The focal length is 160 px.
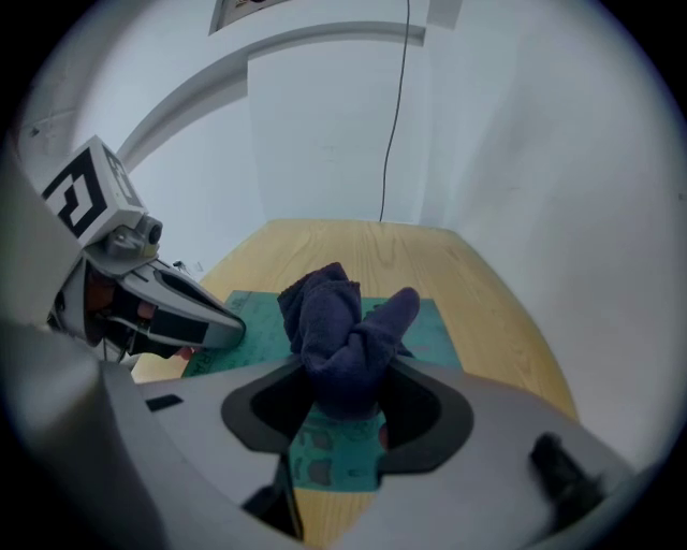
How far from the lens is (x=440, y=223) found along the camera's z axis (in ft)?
1.858

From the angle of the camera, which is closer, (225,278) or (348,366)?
(348,366)

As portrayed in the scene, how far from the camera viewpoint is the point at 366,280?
26.5 cm

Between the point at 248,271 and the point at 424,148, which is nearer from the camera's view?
the point at 248,271

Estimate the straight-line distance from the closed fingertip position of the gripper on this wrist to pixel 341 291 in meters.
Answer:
0.042

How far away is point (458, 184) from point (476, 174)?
0.097 m

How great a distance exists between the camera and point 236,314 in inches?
6.14

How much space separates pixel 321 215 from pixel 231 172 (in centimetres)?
55.9

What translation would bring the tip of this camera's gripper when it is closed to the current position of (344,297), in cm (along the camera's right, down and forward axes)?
(0.6, -3.7, 0.6)

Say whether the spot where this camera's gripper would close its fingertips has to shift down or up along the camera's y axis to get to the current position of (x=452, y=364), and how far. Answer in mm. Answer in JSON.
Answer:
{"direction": "down", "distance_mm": 32}

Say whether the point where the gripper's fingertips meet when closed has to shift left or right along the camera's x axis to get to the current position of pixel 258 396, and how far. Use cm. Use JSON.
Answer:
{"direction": "left", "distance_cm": 2.9}

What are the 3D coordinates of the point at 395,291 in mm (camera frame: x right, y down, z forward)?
(78, 27, 247)

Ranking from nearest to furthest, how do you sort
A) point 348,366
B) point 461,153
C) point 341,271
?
point 348,366, point 341,271, point 461,153

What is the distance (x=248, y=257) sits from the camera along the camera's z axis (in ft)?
1.029

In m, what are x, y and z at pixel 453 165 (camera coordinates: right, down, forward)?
(0.376, -0.380, 0.444)

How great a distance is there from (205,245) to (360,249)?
3.849 ft

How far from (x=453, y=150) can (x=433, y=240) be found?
353mm

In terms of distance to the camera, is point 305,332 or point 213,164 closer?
point 305,332

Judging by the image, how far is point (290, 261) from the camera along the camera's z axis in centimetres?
30.4

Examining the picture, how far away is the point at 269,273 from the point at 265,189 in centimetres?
54.0

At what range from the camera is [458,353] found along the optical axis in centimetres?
16.2

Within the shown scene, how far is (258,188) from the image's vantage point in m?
0.617

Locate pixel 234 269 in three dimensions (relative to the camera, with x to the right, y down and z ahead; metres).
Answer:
(-0.216, -0.010, 0.279)

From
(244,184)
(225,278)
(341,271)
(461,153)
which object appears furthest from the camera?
(244,184)

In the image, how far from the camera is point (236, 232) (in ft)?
2.784

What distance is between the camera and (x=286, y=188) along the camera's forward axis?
605mm

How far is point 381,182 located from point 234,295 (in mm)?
606
